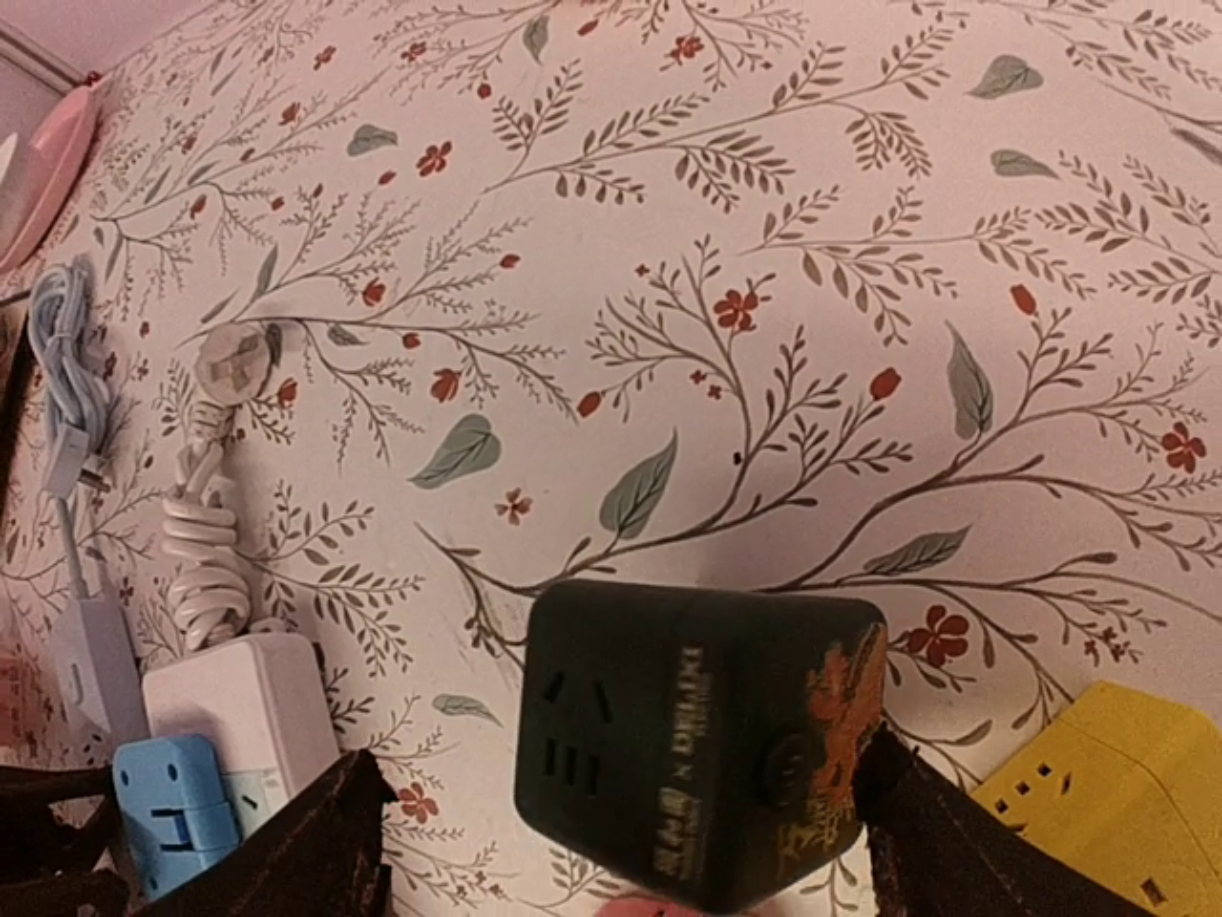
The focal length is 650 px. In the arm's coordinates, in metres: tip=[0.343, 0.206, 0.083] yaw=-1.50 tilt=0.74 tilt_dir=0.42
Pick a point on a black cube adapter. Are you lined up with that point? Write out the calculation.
Black cube adapter: at (745, 734)
Spot straight below the gripper: (624, 784)
Error right in the image ≈ 0.021 m
Error up in the image ≈ 0.011 m
Image right, in the arm's axes = (cos(yaw), sin(yaw)) = (cos(-1.50), sin(-1.50)) = (0.071, -0.997)
Image up, in the arm's axes = (-sin(yaw), cos(yaw)) = (0.997, 0.071)
Move = error right · image right + error up · image up = 0.021 · (0.071, -0.997) + 0.011 · (0.997, 0.071) = (0.012, -0.020) m
New position = tip + move = (0.343, 0.206) + (0.012, -0.020) = (0.355, 0.186) m
Length of the move = √(0.012² + (-0.020)²) = 0.023 m
Lined up (within 0.02 m)? 0.023 ≥ 0.02, so no
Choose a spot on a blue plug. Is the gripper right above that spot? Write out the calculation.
Blue plug: at (180, 822)
Spot straight below the gripper: (624, 784)
Error right in the image ≈ -0.161 m
Error up in the image ≈ -0.048 m
Image right, in the arm's axes = (cos(yaw), sin(yaw)) = (cos(-1.50), sin(-1.50)) = (0.071, -0.997)
Image up, in the arm's axes = (-sin(yaw), cos(yaw)) = (0.997, 0.071)
Move = error right · image right + error up · image up = -0.161 · (0.071, -0.997) + (-0.048) · (0.997, 0.071) = (-0.059, 0.157) m
New position = tip + move = (0.343, 0.206) + (-0.059, 0.157) = (0.284, 0.363) m
Length of the move = √((-0.059)² + 0.157²) = 0.168 m
Lined up (within 0.02 m)? 0.168 ≥ 0.02, so no
